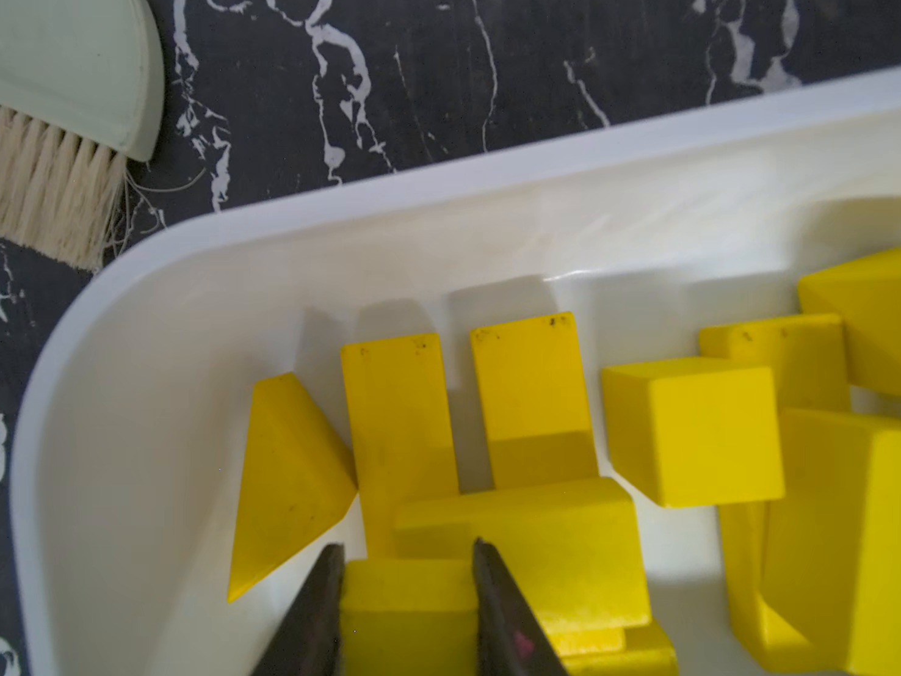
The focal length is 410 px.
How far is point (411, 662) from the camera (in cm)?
7.6
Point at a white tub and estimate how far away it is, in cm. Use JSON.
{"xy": [780, 172], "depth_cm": 7.5}
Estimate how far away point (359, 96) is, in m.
0.135
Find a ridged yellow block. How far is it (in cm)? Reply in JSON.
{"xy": [394, 370], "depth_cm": 11.8}
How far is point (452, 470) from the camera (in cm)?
11.7
